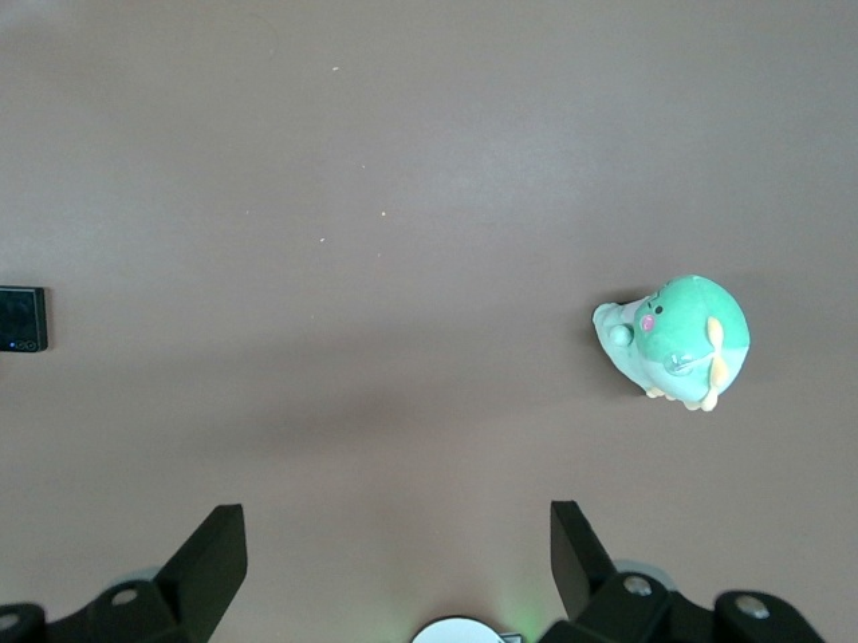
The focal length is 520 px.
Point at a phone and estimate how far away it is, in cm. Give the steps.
Location: (23, 319)
Edges: (24, 287), (24, 352)
Apparent size = 352 - 287 = 65 px
Actual size ≈ 8.4 cm
Distance = focal length × actual size / apparent size = 520 × 8.4 / 65 = 67.2 cm
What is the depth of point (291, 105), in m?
0.62
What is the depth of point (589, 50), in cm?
60.3
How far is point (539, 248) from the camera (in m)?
0.64
